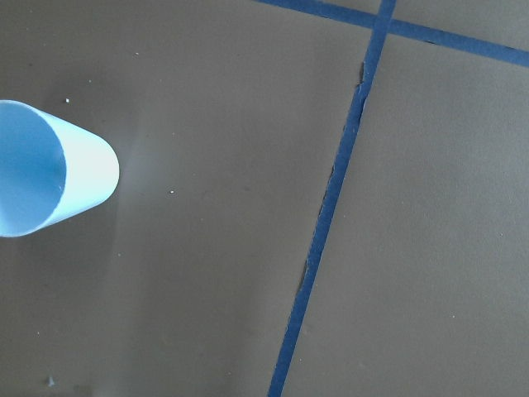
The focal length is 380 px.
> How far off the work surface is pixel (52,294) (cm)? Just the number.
0.0
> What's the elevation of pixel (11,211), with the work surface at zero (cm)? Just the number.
6.2
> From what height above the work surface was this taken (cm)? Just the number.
28.6
